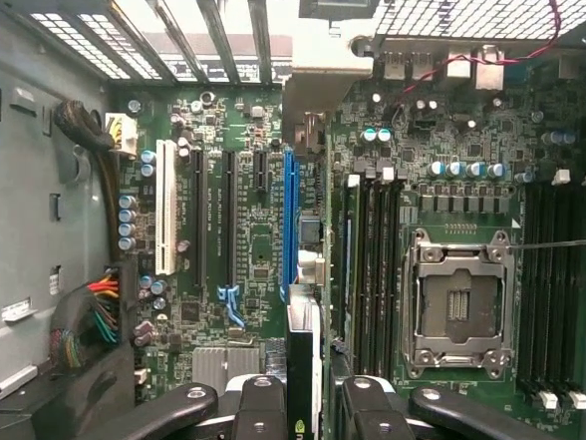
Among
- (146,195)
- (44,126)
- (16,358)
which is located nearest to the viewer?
(16,358)

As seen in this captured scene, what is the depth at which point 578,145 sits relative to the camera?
10.47 inches

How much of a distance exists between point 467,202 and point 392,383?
0.434ft

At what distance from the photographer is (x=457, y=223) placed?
266 mm

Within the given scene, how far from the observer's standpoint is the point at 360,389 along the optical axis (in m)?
0.106

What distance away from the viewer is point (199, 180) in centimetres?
25.7

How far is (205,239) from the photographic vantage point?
0.261 meters

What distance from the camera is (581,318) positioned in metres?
0.270

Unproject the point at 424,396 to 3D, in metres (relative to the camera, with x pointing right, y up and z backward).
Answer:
(0.033, -0.045, -0.099)

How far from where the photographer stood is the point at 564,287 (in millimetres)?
268

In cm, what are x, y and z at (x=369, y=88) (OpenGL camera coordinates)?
(5.0, 8.7, -26.1)

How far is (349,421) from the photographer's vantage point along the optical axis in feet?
0.303

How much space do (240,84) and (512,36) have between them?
0.164 meters

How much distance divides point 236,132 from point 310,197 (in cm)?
6.5

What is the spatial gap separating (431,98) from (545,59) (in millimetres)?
72

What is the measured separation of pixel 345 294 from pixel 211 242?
0.095 meters

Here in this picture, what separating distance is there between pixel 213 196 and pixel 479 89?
0.178 m

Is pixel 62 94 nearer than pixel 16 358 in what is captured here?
No

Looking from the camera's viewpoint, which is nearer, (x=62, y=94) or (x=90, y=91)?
(x=62, y=94)

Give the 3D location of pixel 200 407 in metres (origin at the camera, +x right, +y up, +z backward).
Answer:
(-0.022, -0.045, -0.093)

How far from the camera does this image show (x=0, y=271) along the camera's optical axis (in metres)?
0.162

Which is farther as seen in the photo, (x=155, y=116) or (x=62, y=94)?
(x=155, y=116)

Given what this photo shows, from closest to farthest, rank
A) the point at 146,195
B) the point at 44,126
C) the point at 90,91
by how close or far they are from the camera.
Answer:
the point at 44,126 → the point at 90,91 → the point at 146,195
